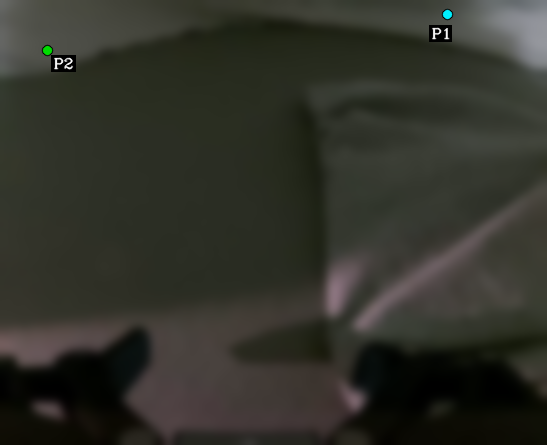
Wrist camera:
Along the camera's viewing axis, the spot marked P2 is 32.3 cm out.
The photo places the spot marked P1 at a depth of 34.6 cm.
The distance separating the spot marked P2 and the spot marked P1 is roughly 46.7 cm.
